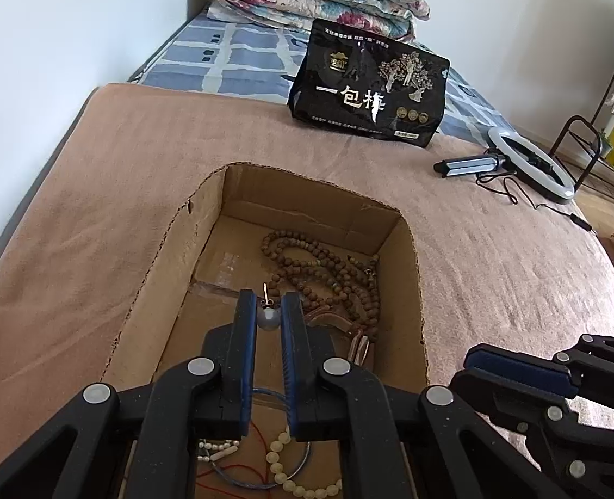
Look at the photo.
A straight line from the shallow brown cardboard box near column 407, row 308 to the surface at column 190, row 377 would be 0.192 m long.
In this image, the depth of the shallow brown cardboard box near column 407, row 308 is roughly 0.237 m.
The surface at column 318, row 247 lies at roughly 0.303 m from the camera.
